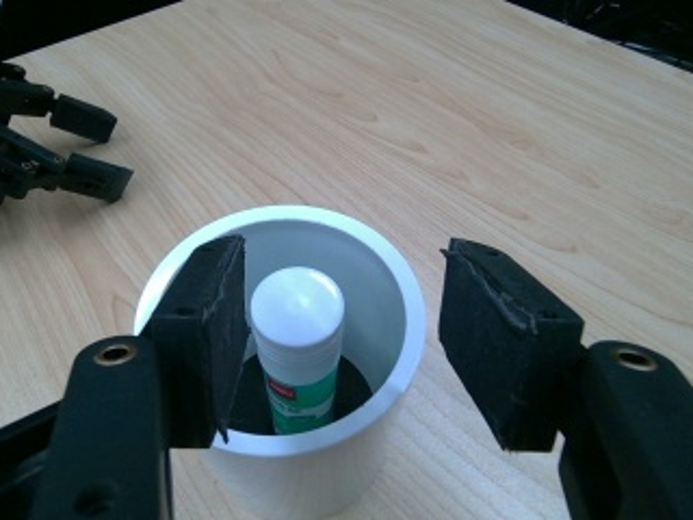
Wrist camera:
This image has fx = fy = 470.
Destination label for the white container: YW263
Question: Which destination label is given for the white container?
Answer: The destination label for the white container is YW263.

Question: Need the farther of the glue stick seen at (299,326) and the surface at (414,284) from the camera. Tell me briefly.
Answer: It would be the surface at (414,284).

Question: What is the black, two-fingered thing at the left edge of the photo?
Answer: Another robot gripper

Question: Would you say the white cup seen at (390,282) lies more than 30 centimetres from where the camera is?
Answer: No.

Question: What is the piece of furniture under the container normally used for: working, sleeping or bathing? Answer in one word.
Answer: Working

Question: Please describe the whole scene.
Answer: A white, round container stands on a light wood-grain table with a white-capped, green-labelled tube upright inside it. Black gripper jaws are on either side of the view in the foreground, with one reaching over the container's rim. Another black gripper can be seen at the left edge.

